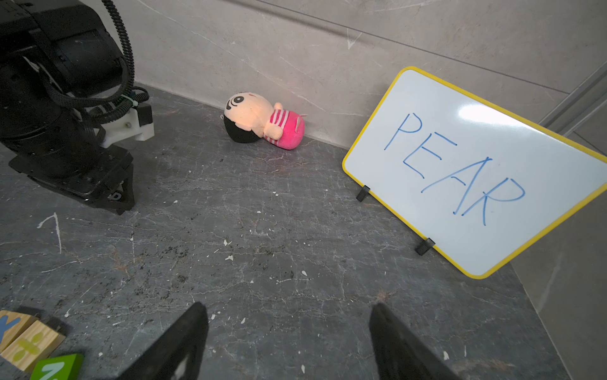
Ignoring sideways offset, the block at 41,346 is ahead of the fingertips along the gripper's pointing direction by 5.5 centimetres.
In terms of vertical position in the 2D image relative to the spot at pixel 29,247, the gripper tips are further down.
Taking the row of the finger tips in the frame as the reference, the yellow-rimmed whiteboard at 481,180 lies above it.
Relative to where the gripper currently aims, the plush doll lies 8.2 centimetres to the left and 1.3 centimetres up.
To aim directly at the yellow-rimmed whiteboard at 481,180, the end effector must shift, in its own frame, down.
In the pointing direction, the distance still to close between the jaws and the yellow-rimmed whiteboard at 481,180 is 23.7 centimetres.
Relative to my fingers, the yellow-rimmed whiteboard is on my right.
